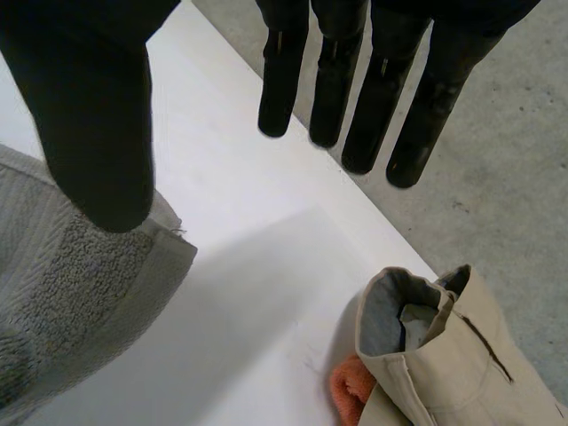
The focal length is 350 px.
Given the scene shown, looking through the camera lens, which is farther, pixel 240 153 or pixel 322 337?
pixel 240 153

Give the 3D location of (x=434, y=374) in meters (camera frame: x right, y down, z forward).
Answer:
(0.088, 0.095, 0.199)

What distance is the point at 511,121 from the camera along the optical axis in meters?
0.508

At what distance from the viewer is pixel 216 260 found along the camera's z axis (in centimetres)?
31.4

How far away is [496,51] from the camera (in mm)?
498

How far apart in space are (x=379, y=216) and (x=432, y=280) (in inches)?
5.52

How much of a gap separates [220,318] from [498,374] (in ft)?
0.634

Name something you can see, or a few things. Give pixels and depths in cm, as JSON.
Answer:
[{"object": "beige garment", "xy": [453, 354], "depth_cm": 20.6}]

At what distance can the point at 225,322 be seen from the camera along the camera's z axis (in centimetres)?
27.8

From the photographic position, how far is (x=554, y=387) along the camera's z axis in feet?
1.833

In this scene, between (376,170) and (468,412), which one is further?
(376,170)

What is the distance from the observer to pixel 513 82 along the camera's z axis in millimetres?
496

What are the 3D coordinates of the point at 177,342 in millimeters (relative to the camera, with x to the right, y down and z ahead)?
(-72, 92, 243)

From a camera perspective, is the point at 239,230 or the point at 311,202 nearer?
the point at 239,230

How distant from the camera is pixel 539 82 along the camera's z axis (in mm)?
481

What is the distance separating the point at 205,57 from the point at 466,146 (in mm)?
453

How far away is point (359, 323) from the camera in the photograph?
28.7cm

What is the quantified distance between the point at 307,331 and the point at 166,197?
0.595ft
